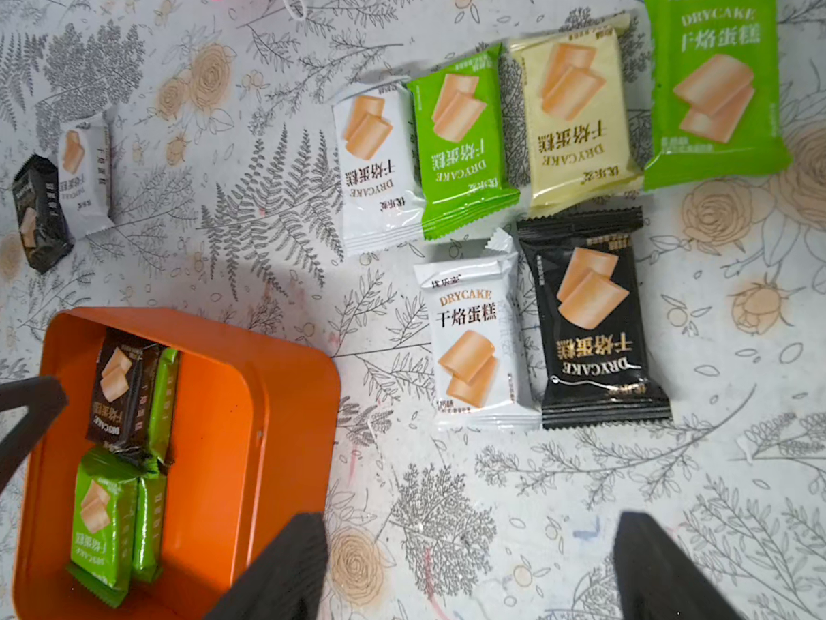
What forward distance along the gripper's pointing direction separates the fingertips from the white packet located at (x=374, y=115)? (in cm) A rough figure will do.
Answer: 19 centimeters
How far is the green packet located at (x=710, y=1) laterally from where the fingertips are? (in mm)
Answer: 93 millimeters to the right
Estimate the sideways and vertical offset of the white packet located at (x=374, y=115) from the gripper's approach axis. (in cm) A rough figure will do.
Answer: 5 centimeters to the left, 5 centimeters up
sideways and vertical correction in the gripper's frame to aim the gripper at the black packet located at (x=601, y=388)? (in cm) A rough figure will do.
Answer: 5 centimeters to the right, 4 centimeters down
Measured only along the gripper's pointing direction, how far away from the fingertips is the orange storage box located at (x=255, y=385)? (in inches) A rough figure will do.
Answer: 4 inches
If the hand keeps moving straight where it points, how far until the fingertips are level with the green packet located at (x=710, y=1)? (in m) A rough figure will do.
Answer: 0.15 meters
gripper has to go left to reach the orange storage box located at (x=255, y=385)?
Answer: yes
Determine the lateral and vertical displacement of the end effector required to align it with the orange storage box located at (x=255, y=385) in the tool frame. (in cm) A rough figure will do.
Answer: 10 centimeters to the left, 5 centimeters down
